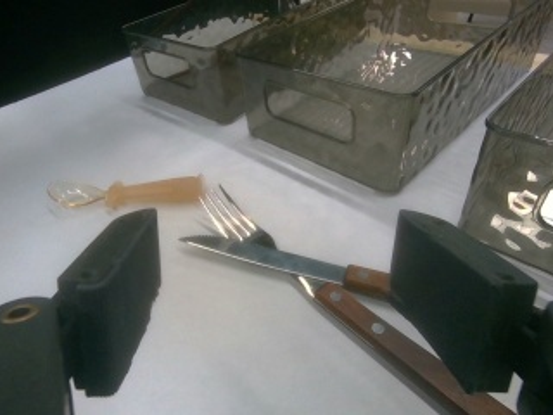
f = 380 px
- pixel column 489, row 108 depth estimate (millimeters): 349
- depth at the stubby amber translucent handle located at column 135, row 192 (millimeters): 286
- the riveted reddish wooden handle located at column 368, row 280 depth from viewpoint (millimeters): 208
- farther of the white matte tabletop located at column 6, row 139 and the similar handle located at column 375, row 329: white matte tabletop
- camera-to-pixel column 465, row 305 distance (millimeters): 77
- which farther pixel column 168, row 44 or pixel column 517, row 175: pixel column 168, row 44
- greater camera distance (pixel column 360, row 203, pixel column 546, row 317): pixel column 360, row 203
